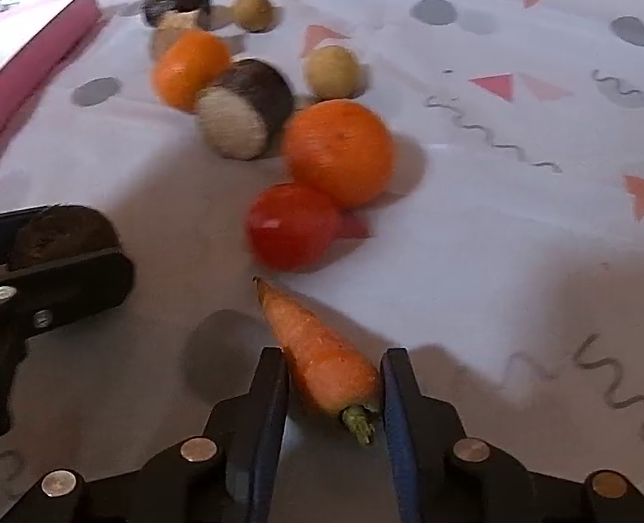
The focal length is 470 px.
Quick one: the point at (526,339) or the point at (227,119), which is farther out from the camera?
the point at (227,119)
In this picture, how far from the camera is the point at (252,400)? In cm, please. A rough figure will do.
about 10 centimetres
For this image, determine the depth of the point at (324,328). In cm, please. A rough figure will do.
about 12 centimetres
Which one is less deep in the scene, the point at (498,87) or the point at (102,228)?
the point at (102,228)
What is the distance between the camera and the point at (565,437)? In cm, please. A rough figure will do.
about 11 centimetres
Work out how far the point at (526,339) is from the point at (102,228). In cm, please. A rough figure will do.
about 14 centimetres
